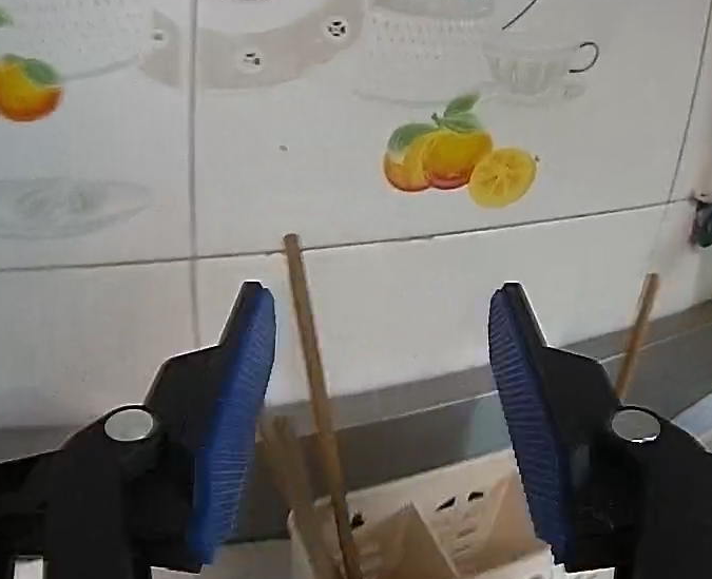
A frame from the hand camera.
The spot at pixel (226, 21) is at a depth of 10 in.
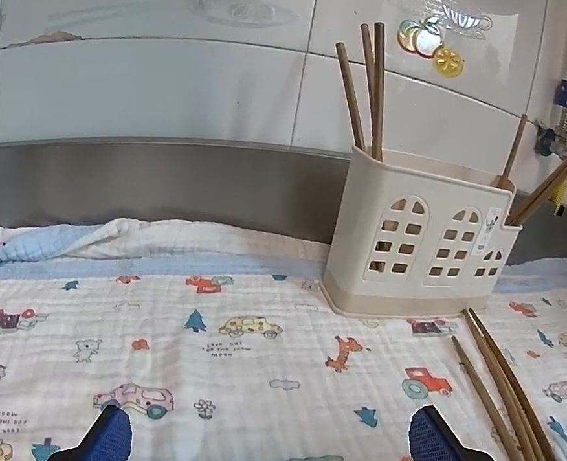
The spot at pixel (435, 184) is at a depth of 12 in.
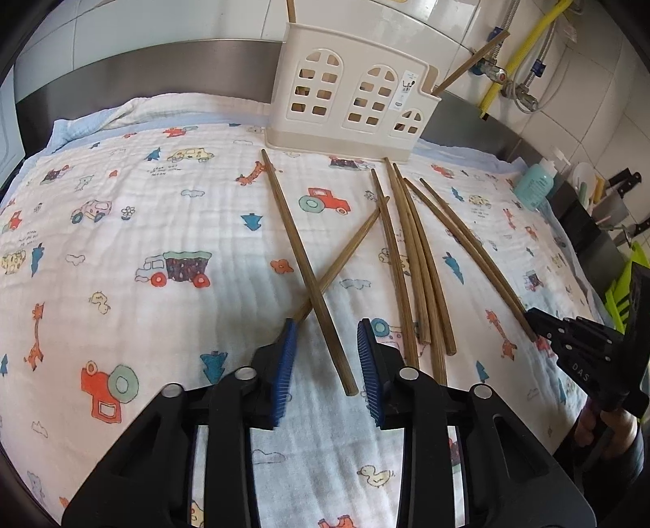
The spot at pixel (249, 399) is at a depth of 3 in.
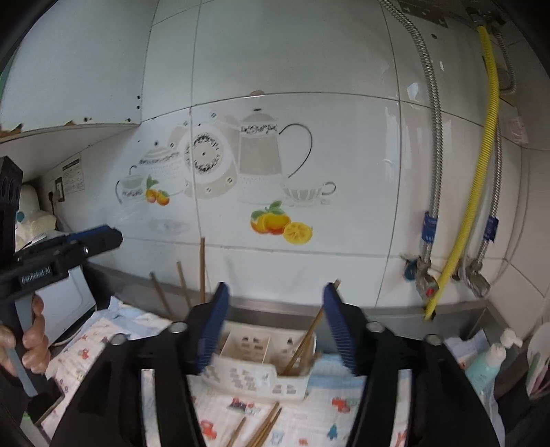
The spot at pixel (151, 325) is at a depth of 17 in.
